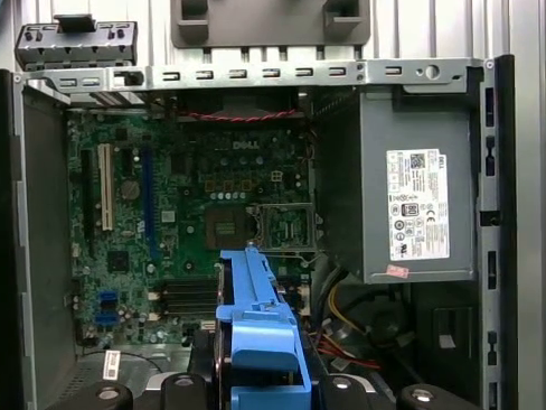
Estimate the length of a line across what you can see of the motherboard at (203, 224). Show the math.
Real span ≈ 24.6 cm
Edge pixels: (72, 228), (317, 222)
Span in the image = √((317 - 72)² + (228 - 222)²) = 245 px
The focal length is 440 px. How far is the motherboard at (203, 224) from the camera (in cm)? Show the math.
Distance = focal length · real span / span in the image = 440 · 24.6 / 245 = 44.2 cm
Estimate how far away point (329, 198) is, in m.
0.403
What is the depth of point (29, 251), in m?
0.306
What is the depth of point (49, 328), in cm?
36.6
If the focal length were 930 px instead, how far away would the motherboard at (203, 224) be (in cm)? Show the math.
Distance = focal length · real span / span in the image = 930 · 24.6 / 245 = 93.4 cm
